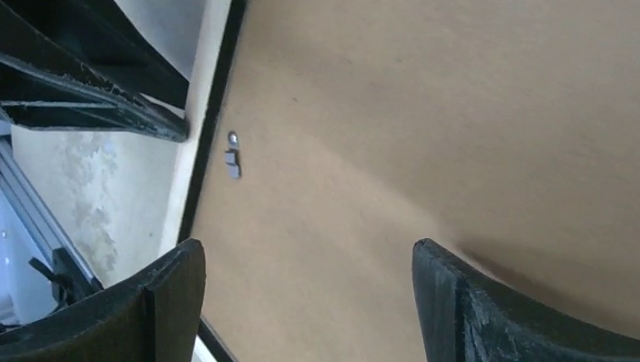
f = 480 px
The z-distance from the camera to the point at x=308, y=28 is 184 mm.
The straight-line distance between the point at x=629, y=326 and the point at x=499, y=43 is 84 mm.
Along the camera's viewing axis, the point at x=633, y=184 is 121 mm out.
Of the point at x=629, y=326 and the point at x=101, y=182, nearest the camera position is the point at x=629, y=326.
